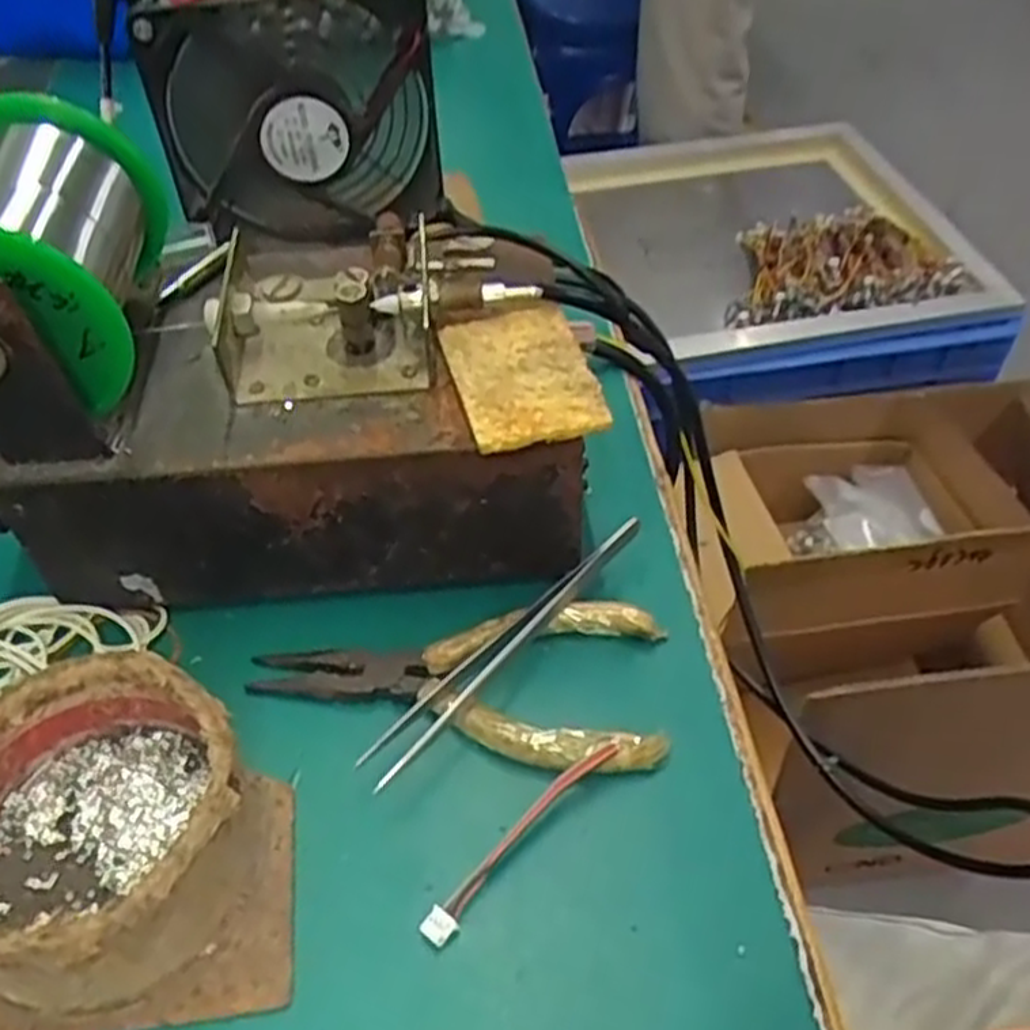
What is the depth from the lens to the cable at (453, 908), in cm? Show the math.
Edge pixels: (607, 743), (429, 944)
Actual span across the line of sight ≈ 7.6 cm
Apparent span = √((607 - 429)² + (944 - 743)²) = 268 px
Focal length ≈ 970 px
Depth = focal length × actual span / apparent span = 970 × 7.6 / 268 = 27.5 cm
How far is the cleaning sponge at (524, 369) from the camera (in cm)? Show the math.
Edge pixels: (500, 307), (549, 443)
Actual span across the line of sight ≈ 4.5 cm
Apparent span = √((549 - 500)² + (443 - 307)²) = 145 px
Depth = focal length × actual span / apparent span = 970 × 4.5 / 145 = 30.1 cm
